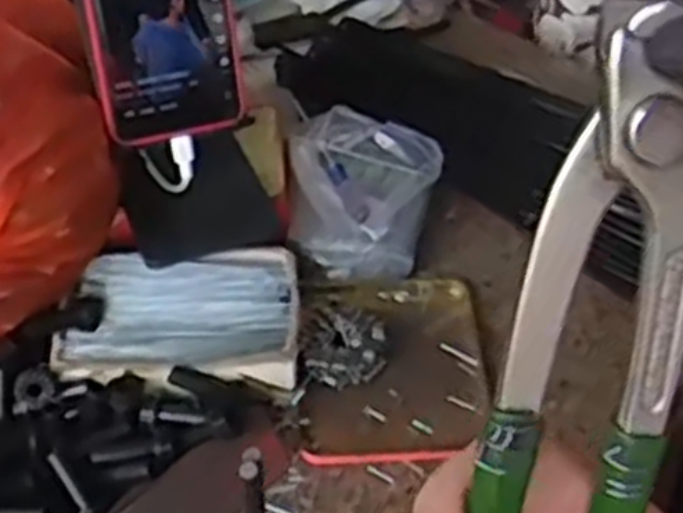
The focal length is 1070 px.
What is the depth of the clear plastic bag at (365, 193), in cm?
65.9
